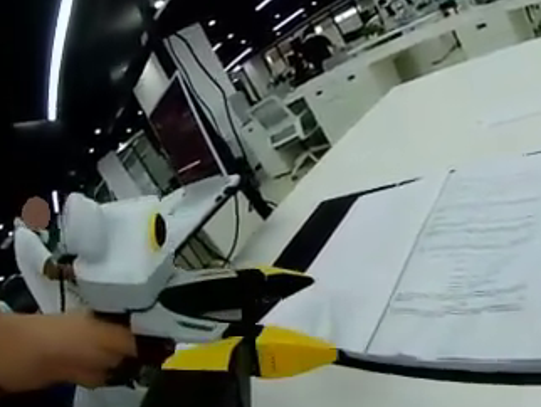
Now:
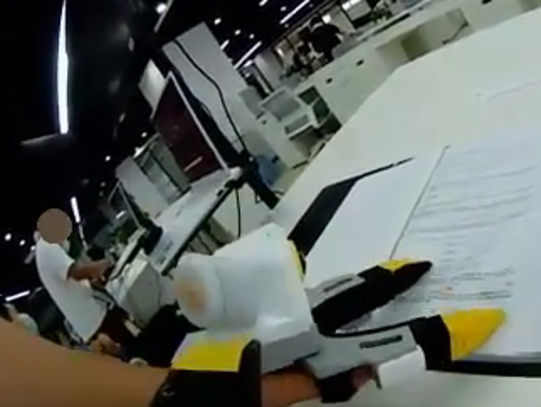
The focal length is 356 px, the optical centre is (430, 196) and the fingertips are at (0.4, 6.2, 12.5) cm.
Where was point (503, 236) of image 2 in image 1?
[512, 257]
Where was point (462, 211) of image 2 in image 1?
[471, 232]
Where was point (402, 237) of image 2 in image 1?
[412, 255]
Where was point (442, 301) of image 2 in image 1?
[455, 316]
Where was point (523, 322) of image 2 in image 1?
[534, 334]
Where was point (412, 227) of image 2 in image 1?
[421, 245]
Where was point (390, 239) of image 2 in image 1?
[400, 256]
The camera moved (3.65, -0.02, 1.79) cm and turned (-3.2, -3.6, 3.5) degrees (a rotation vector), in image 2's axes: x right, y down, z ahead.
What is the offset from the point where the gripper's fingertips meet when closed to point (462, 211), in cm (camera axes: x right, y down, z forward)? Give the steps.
Match in image 1: (471, 232)
Lens distortion: small
Corrected for the turn = (471, 232) rotated by (3.2, 3.6, -3.5) degrees = (495, 209)
Shift in x = 495 − 462 = 33 px
Pixels from centre = 495 − 430 = 65 px
Depth = (focal length × move right − pixels from centre × move ahead) / shift = (356 × 3.65 − 65 × 1.79) / 33 = (1299.4 − 116.35) / 33 = 1183.05 / 33 = 35.9 cm
Right of the camera = (x − centre x) × depth / focal length = (462 − 430) × 35.9 / 356 = 3.2 cm
Down from the camera = (y − centre y) × depth / focal length = (211 − 196) × 35.9 / 356 = 1.5 cm
Offset = (right, down, depth) − fingertips = (3.2, 1.5, 35.9) − (0.4, 6.2, 12.5) = (2.8, -4.7, 23.4) cm
If I closed now, would that point be between the fingertips? no
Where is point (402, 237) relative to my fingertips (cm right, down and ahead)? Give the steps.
Match in image 1: (412, 255)
Lens distortion: small
Corrected for the turn = (412, 255) rotated by (3.2, 3.6, -3.5) degrees = (437, 235)
Shift in x = 437 − 402 = 35 px
Pixels from centre = 437 − 430 = 7 px
Depth = (focal length × move right − pixels from centre × move ahead) / shift = (356 × 3.65 − 7 × 1.79) / 35 = (1299.4 − 12.53) / 35 = 1286.87 / 35 = 36.8 cm
Right of the camera = (x − centre x) × depth / focal length = (402 − 430) × 36.8 / 356 = -2.9 cm
Down from the camera = (y − centre y) × depth / focal length = (237 − 196) × 36.8 / 356 = 4.2 cm
Offset = (right, down, depth) − fingertips = (-2.9, 4.2, 36.8) − (0.4, 6.2, 12.5) = (-3.3, -2.0, 24.3) cm
If I closed now, would that point be between the fingertips? no
